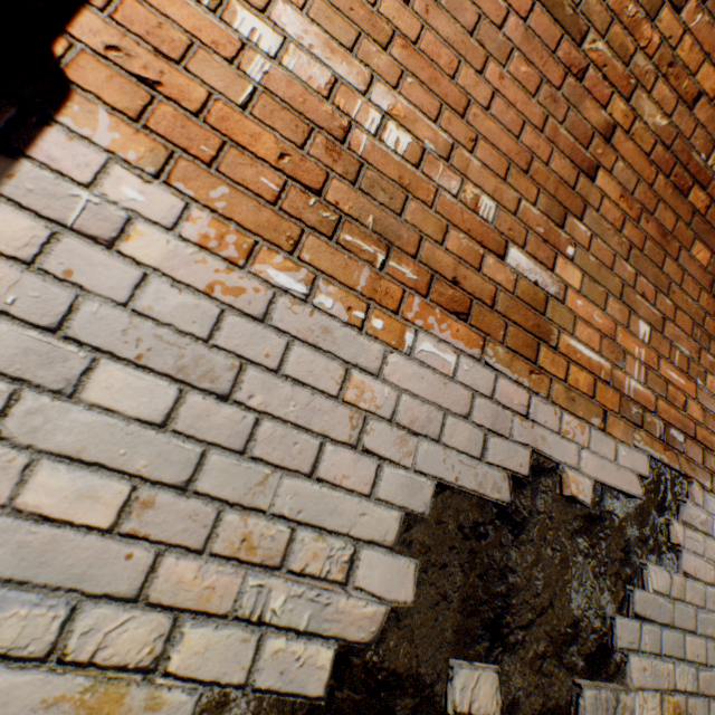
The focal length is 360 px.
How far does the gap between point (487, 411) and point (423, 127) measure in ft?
2.91

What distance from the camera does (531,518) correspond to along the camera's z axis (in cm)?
105

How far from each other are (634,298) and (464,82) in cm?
109

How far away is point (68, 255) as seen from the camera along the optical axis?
65cm

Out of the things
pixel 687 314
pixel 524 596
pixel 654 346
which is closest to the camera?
pixel 524 596

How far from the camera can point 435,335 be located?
101 cm

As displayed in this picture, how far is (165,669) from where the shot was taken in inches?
23.9

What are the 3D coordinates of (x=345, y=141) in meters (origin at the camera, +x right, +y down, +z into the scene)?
(-0.03, -0.59, 0.98)

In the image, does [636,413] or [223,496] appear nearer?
[223,496]

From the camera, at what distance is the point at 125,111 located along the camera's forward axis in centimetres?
74

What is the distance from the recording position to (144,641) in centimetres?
60

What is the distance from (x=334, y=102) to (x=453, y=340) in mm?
735

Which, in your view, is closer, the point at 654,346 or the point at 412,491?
the point at 412,491

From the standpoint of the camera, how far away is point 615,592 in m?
1.16

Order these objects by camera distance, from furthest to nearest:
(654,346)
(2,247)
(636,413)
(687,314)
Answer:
(687,314) > (654,346) > (636,413) > (2,247)

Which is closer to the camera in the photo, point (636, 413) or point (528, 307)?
point (528, 307)

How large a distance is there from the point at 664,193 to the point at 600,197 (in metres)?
0.42

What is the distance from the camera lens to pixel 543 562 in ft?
3.42

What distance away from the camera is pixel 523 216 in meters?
1.26

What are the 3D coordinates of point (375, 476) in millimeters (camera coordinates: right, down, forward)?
(44, 284, 854)

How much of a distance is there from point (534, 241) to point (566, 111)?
1.84 feet

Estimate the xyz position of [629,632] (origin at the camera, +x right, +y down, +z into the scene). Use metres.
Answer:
(0.86, 0.87, 1.13)

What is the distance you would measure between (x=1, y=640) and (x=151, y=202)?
2.53 feet
